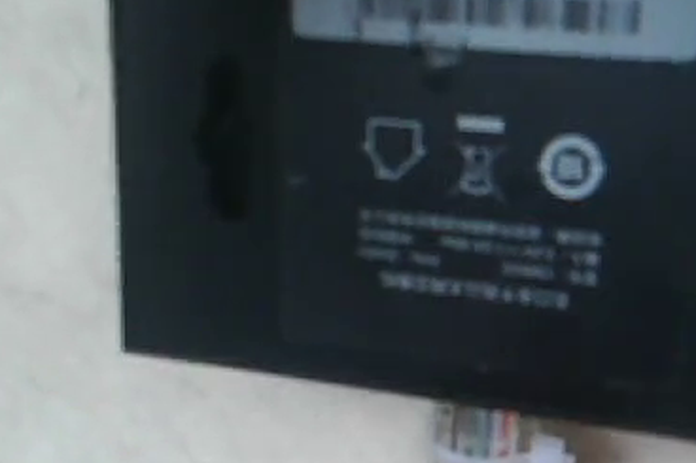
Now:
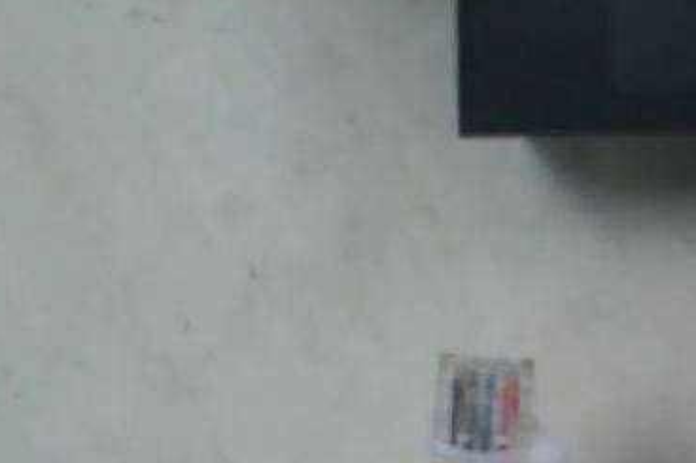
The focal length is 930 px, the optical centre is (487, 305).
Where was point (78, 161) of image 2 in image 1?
out of view
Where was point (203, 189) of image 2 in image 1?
out of view
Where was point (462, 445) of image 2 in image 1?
moved
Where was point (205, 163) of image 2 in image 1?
out of view
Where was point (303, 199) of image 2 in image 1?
out of view
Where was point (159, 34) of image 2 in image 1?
out of view
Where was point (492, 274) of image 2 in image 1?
out of view
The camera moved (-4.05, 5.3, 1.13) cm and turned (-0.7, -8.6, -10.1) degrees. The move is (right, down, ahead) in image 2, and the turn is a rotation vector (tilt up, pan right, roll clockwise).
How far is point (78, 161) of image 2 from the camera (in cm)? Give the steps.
Match in image 1: out of view, so can't triangulate
Depth by eye ≈ 17.6 cm
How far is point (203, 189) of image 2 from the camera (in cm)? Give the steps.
Match in image 1: out of view, so can't triangulate
Depth by eye ≈ 16.5 cm
